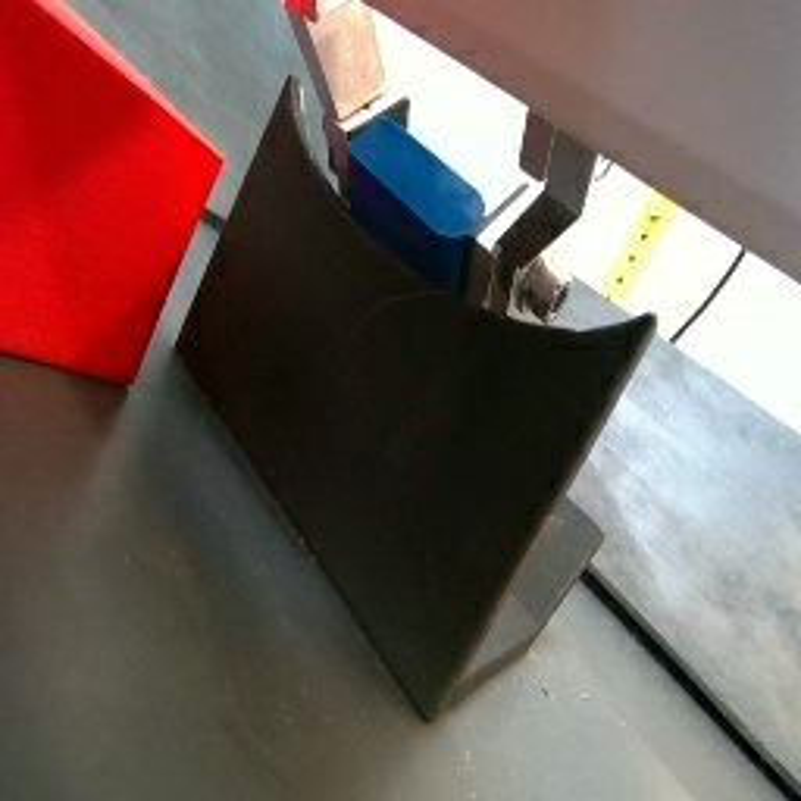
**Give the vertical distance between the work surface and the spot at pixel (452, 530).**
2.6 cm

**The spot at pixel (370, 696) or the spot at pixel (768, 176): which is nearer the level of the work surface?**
the spot at pixel (370, 696)

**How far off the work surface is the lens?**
5.3 cm

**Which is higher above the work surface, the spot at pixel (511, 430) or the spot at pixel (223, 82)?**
the spot at pixel (223, 82)

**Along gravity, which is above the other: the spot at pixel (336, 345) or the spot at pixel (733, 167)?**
the spot at pixel (733, 167)

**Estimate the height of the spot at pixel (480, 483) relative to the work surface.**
3.6 cm

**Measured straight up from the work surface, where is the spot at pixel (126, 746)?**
0.0 cm

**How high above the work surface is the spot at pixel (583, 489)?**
3.4 cm

